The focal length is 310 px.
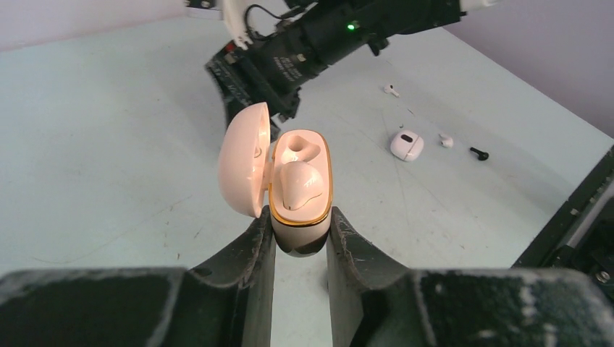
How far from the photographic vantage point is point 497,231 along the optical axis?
0.427 m

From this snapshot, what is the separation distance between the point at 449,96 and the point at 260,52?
16.86 inches

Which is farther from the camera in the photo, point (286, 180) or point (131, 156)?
point (131, 156)

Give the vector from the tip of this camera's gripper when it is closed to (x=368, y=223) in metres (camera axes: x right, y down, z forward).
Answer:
(0.080, 0.046, 0.255)

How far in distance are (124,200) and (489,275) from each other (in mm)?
413

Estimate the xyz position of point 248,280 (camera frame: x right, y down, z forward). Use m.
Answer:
(-0.013, 0.023, 0.068)

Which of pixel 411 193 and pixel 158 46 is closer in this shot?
pixel 411 193

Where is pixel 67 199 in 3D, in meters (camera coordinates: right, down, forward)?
(-0.281, 0.030, 0.359)

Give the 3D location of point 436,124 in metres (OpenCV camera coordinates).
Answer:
(0.222, -0.086, 0.539)

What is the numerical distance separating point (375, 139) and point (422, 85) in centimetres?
19.4

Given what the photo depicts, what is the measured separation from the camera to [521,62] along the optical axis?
0.702 m

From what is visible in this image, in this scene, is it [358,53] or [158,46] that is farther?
[358,53]

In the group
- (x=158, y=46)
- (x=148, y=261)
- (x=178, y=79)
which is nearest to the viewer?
(x=148, y=261)

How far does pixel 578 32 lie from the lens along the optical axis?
0.607m

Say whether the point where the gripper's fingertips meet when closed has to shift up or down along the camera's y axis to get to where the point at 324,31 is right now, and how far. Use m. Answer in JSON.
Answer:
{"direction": "up", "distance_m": 0.147}

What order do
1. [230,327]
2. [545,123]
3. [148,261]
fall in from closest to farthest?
[230,327], [148,261], [545,123]

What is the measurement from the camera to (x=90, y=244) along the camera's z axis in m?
0.334

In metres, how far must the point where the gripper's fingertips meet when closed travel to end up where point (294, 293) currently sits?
0.220

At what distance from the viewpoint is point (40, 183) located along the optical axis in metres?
0.365

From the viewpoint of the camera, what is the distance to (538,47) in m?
0.666

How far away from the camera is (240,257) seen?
0.084 metres

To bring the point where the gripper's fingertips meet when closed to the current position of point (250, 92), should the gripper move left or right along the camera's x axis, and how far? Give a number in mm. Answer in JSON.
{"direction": "left", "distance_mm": 55}

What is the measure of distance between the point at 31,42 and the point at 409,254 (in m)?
0.673

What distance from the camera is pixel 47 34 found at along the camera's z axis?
1.687 ft

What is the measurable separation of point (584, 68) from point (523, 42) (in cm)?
12.7

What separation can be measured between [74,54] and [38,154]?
0.212 m

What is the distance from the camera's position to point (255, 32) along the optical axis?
33.3 cm
